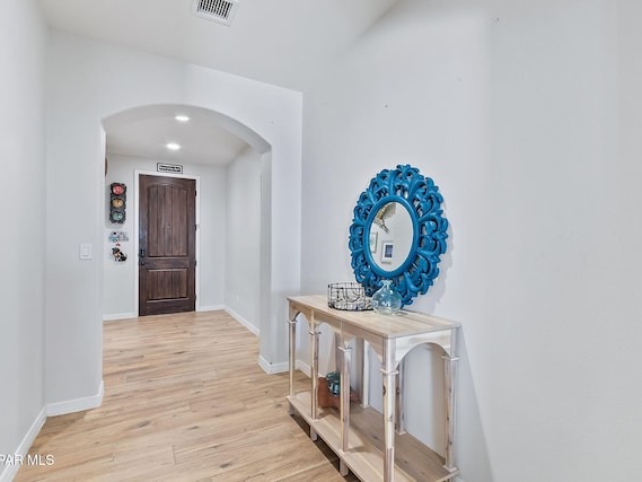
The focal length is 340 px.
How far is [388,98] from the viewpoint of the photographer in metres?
2.14

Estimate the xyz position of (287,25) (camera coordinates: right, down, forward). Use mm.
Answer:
(-227, -1477, 2310)

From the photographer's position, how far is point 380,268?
6.89 ft

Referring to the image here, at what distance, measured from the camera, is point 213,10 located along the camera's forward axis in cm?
218

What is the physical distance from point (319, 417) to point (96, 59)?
9.72ft

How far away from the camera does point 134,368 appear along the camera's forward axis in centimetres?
330

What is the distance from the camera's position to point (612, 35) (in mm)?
1068

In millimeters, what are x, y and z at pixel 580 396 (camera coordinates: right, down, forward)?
(918, 550, 1141)

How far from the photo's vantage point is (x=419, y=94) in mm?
1891

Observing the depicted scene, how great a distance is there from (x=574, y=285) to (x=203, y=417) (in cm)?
238

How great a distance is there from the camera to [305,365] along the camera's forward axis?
3151 millimetres

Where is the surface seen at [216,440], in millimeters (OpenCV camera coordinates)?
(-645, 1236, 2107)

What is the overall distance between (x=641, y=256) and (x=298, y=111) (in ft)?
9.50

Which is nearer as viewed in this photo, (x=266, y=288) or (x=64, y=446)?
(x=64, y=446)

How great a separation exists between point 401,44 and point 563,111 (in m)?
1.18

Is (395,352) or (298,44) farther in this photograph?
(298,44)

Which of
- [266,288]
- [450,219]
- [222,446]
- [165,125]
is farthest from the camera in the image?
[165,125]

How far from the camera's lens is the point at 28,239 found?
205 centimetres

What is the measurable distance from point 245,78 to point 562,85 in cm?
255

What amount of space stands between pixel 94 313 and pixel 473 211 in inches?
106

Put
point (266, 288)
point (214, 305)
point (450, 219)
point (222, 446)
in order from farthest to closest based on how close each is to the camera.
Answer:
point (214, 305) > point (266, 288) > point (222, 446) > point (450, 219)

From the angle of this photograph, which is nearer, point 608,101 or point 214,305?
point 608,101

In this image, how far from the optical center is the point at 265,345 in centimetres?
327
